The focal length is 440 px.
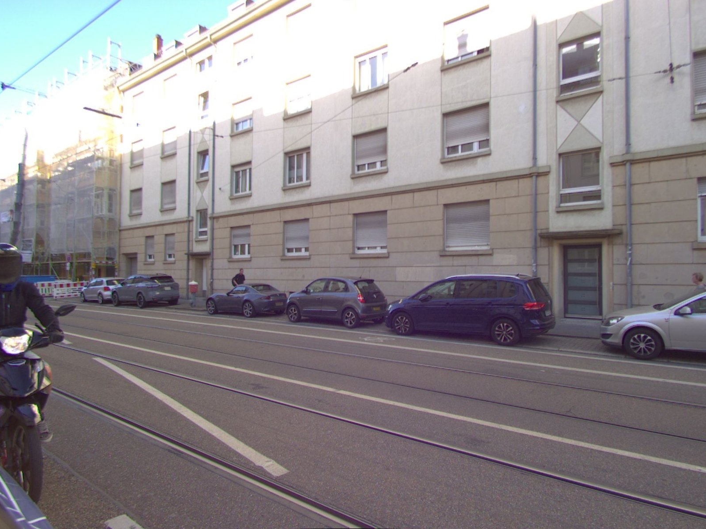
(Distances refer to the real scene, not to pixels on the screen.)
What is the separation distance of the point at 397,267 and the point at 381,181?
3.38 meters

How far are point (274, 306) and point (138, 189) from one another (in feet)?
61.4

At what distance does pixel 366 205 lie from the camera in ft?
58.4

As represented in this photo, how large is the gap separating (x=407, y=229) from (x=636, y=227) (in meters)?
7.25

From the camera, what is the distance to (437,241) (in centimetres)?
1579

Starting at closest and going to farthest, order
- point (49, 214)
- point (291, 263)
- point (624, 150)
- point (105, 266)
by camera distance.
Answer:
point (624, 150)
point (291, 263)
point (105, 266)
point (49, 214)

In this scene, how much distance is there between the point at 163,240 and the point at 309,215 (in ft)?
41.2

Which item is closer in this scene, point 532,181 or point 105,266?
point 532,181

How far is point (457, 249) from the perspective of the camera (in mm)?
15524

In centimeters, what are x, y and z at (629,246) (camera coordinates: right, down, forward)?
(762, -49, 1220)

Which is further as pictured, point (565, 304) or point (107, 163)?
point (107, 163)

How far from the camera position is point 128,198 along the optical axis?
30.5 m

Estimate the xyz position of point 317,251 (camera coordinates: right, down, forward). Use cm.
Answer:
(-157, -53, 1934)

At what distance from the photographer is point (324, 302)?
45.9 ft

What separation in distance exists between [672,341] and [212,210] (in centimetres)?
2137

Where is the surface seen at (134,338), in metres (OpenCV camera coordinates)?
(-5.22, 1.72, 10.48)

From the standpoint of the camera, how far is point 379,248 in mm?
17637

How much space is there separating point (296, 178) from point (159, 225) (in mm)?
11842

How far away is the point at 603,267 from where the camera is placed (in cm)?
1302

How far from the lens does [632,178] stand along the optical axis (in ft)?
40.0

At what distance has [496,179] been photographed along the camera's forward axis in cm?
1449

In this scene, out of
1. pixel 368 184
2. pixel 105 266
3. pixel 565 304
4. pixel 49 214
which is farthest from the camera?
pixel 49 214

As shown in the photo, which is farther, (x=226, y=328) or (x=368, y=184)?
(x=368, y=184)
